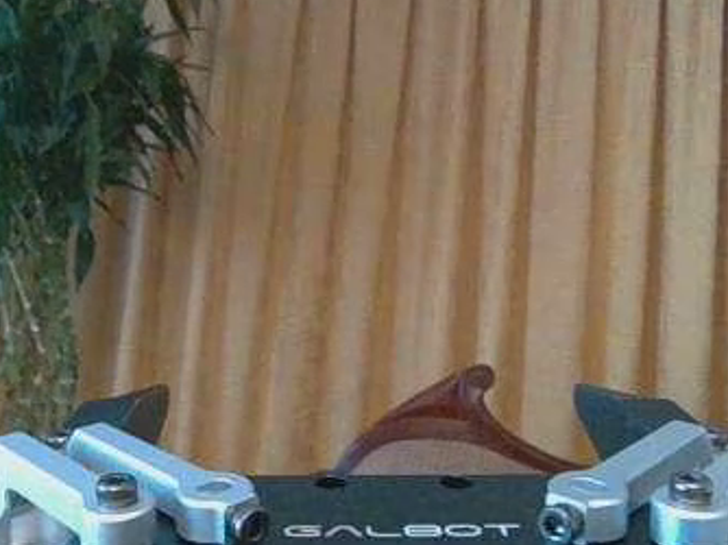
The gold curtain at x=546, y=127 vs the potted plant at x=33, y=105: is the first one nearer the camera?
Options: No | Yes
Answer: No
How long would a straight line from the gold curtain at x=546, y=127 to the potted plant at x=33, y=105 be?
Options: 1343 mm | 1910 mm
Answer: 1343 mm
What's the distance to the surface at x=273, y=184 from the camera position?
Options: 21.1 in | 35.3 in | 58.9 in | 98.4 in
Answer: 98.4 in
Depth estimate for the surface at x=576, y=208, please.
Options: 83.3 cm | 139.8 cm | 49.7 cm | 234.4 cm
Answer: 234.4 cm
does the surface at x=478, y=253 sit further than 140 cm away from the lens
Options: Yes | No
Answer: Yes
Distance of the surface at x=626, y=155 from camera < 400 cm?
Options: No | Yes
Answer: Yes
